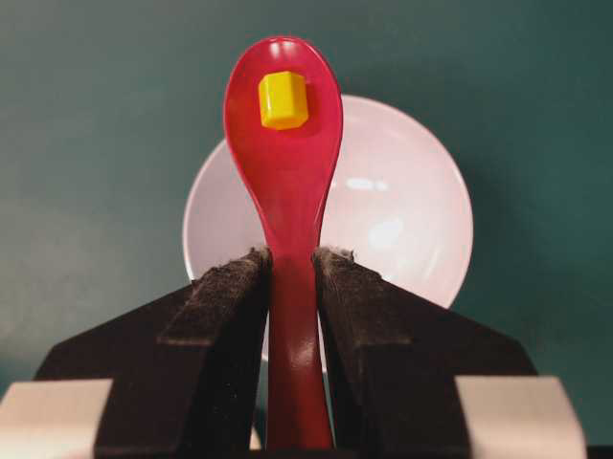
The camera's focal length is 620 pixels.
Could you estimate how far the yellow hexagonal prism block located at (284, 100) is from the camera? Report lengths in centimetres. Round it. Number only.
15
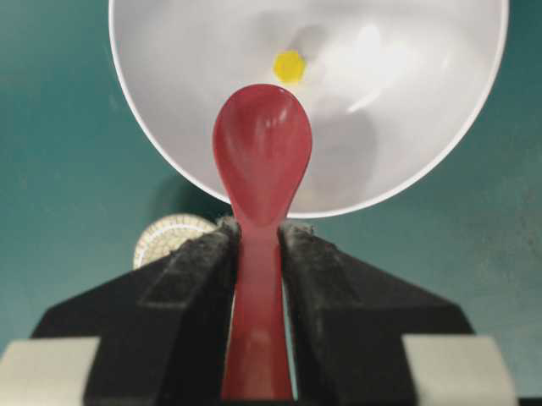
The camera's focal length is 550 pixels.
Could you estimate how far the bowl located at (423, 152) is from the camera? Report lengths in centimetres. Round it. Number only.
21
